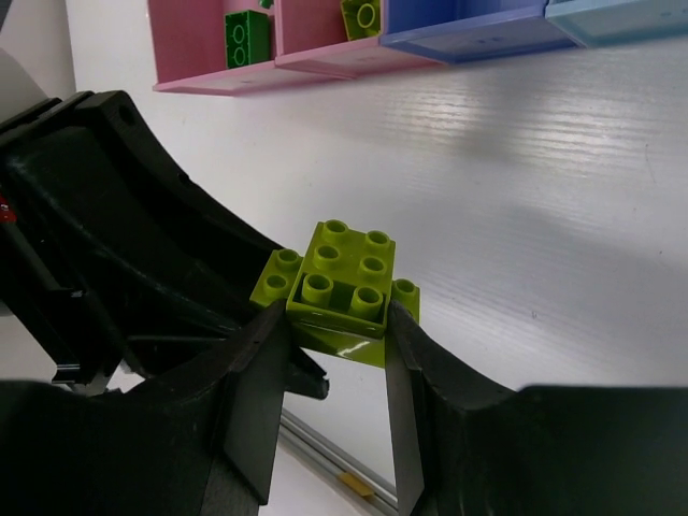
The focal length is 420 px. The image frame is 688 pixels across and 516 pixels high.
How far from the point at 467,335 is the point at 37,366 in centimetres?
73.6

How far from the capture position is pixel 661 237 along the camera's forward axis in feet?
0.673

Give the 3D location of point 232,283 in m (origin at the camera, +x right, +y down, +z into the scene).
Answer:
(-0.050, 0.012, 0.174)

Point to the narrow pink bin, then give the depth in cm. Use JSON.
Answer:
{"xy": [306, 27], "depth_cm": 25.4}

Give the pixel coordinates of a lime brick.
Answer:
[363,13]

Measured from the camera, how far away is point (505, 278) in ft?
0.854

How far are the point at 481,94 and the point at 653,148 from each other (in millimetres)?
94

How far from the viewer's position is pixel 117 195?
13.2cm

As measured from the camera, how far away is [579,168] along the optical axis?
0.222 m

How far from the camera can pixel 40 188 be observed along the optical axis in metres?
0.117

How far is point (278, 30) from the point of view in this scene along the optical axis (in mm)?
242

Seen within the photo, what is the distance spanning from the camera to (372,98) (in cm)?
29.5

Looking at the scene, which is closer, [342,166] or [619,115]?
[619,115]

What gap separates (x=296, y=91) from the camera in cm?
33.8

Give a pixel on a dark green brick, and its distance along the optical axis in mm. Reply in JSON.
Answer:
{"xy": [245, 38], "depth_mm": 329}

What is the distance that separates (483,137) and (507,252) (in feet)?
0.232

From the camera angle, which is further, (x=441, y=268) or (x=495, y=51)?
(x=441, y=268)

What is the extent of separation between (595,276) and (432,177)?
4.45 inches

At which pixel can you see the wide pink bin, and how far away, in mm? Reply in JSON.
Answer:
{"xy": [188, 43], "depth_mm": 348}

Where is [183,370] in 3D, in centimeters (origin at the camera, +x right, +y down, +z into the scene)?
(-3.5, 2.3, 8.5)

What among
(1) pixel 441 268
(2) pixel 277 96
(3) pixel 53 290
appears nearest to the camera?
(3) pixel 53 290
